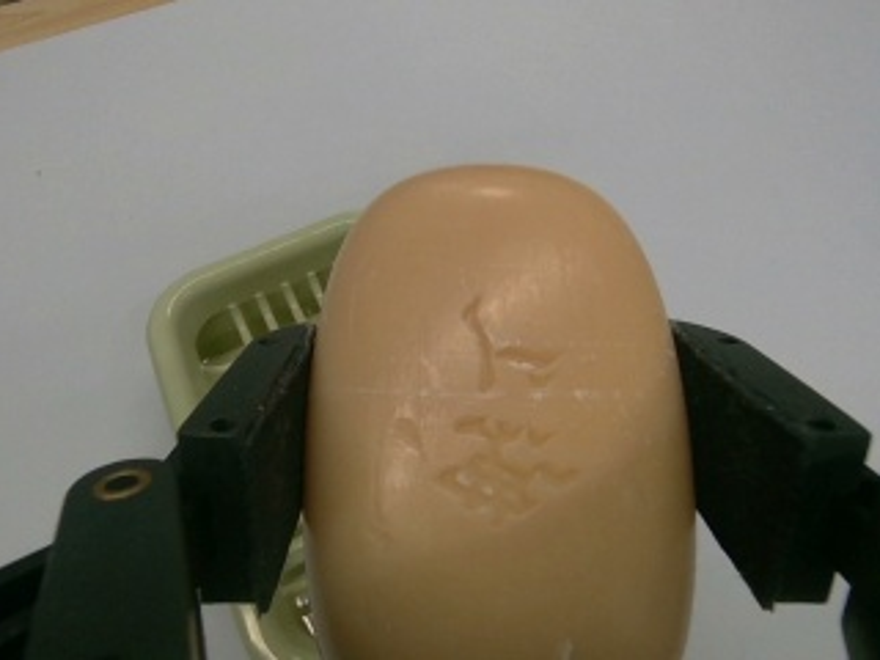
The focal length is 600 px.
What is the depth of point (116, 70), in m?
0.273
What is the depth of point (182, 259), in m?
0.220
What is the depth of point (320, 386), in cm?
8.2
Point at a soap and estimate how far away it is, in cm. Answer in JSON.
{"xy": [501, 485], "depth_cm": 7.1}
